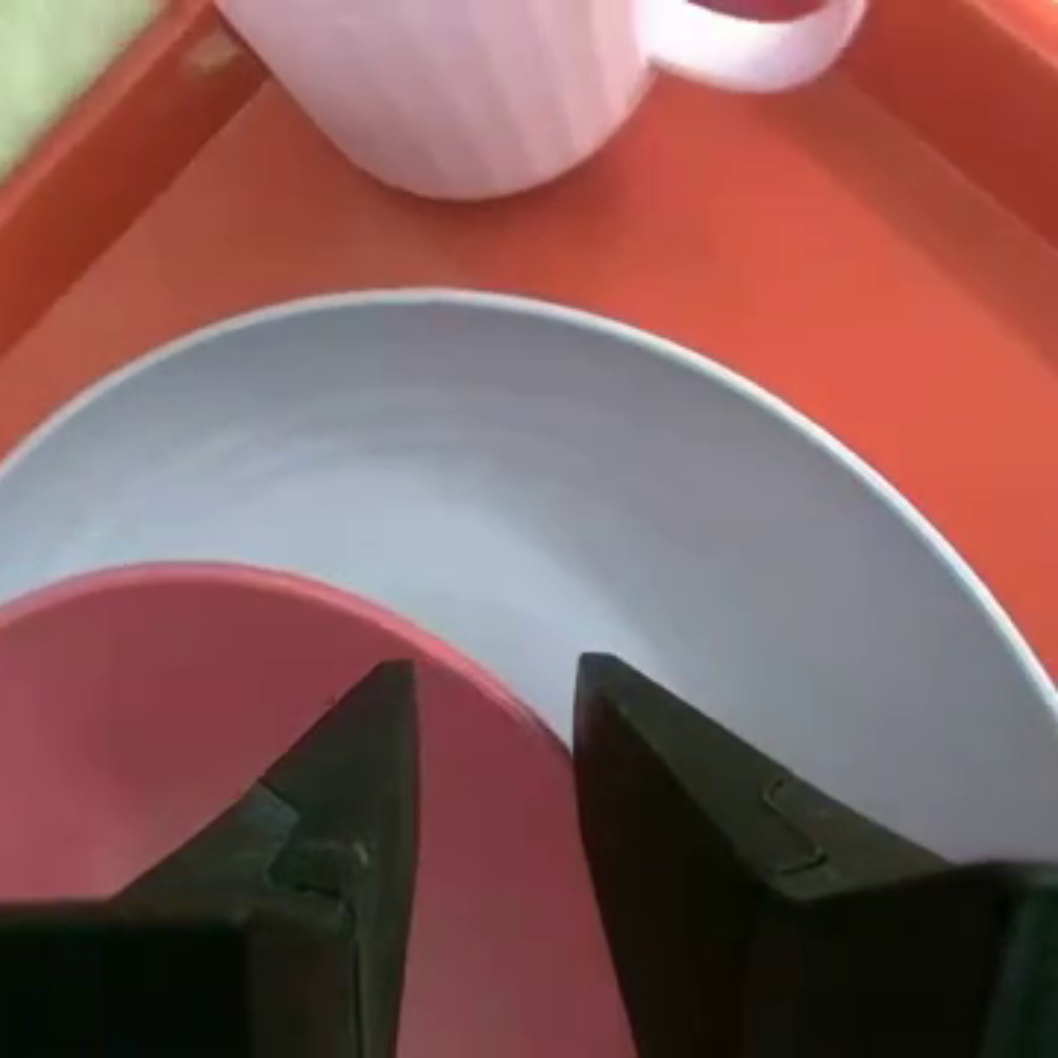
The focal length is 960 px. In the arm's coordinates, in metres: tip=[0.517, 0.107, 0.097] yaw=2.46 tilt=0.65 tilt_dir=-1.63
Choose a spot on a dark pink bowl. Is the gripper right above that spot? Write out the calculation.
Dark pink bowl: at (92, 721)
Where the gripper would land: (515, 694)
Error right in the picture ≈ -0.072 m
Error up in the picture ≈ -0.005 m
Picture right, in the arm's axes = (cos(yaw), sin(yaw)) = (cos(2.46), sin(2.46)) = (-0.777, 0.630)
Picture up, in the arm's axes = (-sin(yaw), cos(yaw)) = (-0.630, -0.777)
Move = error right × picture right + error up × picture up = -0.072 × (-0.777, 0.630) + (-0.005) × (-0.630, -0.777) = (0.059, -0.041) m
Target = tip + move = (0.517, 0.107) + (0.059, -0.041) = (0.576, 0.066) m
Length of the move = √(0.059² + (-0.041)²) = 0.072 m
Lined up (within 0.02 m)? 0.072 ≥ 0.02, so no
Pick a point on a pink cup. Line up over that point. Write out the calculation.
Pink cup: at (471, 92)
Where the gripper would land: (515, 694)
Error right in the picture ≈ -0.014 m
Error up in the picture ≈ 0.100 m
Picture right, in the arm's axes = (cos(yaw), sin(yaw)) = (cos(2.46), sin(2.46)) = (-0.777, 0.630)
Picture up, in the arm's axes = (-sin(yaw), cos(yaw)) = (-0.630, -0.777)
Move = error right × picture right + error up × picture up = -0.014 × (-0.777, 0.630) + 0.100 × (-0.630, -0.777) = (-0.052, -0.087) m
Target = tip + move = (0.517, 0.107) + (-0.052, -0.087) = (0.465, 0.020) m
Length of the move = √((-0.052)² + (-0.087)²) = 0.101 m
Lined up to begin with (within 0.02 m)? 0.101 ≥ 0.02, so no
